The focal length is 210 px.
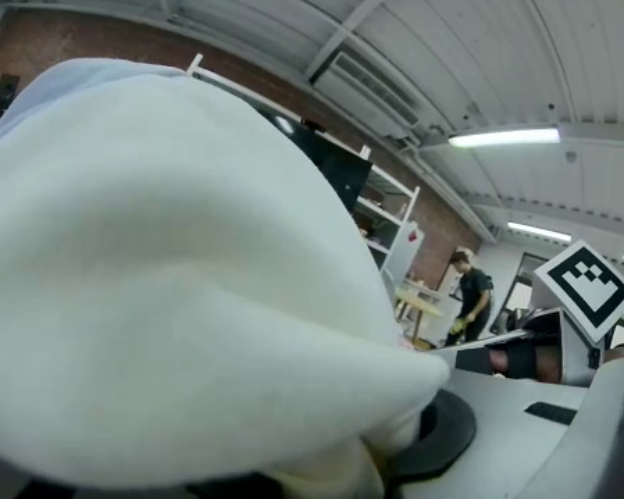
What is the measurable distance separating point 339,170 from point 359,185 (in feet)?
0.77

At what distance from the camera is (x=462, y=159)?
9.378ft

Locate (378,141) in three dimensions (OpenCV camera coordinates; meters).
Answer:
(1.006, -1.637, 2.897)

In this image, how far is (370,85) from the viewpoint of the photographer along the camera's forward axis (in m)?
1.99

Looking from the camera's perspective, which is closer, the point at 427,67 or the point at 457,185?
the point at 427,67

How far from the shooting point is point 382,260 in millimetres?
2856

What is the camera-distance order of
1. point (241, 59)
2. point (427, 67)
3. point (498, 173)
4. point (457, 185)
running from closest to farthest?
point (427, 67) < point (241, 59) < point (498, 173) < point (457, 185)

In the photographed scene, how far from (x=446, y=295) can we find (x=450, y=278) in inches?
16.00

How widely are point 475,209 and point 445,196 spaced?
110.9 cm

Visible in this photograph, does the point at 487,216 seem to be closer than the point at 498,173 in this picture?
No

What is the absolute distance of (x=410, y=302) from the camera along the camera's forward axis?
142.1 cm

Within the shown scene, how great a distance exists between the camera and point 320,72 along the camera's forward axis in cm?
213.1

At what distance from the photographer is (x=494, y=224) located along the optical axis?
446.0 centimetres

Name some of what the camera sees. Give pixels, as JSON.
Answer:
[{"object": "cloth", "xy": [164, 298]}]

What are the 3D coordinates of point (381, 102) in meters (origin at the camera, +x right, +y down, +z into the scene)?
(0.812, -1.723, 2.103)

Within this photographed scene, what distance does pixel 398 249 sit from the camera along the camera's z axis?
115.02 inches

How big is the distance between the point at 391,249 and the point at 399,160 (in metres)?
1.64

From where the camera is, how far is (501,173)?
8.494ft
